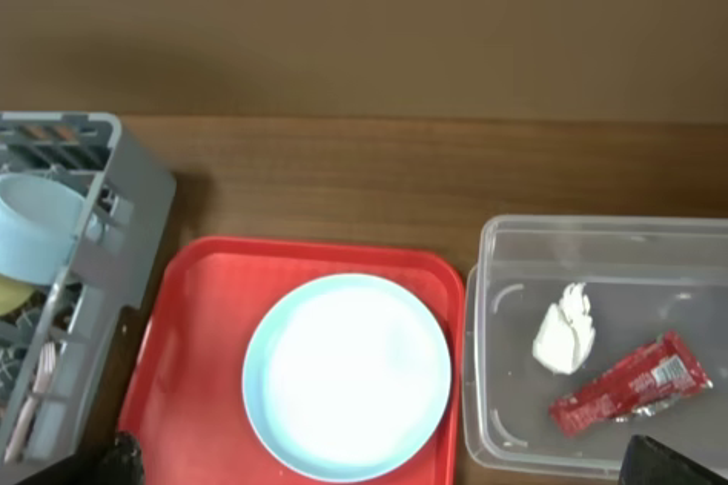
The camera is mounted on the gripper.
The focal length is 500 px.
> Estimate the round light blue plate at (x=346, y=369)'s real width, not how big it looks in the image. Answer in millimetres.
~185 mm
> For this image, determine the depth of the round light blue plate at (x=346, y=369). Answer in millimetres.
~458 mm
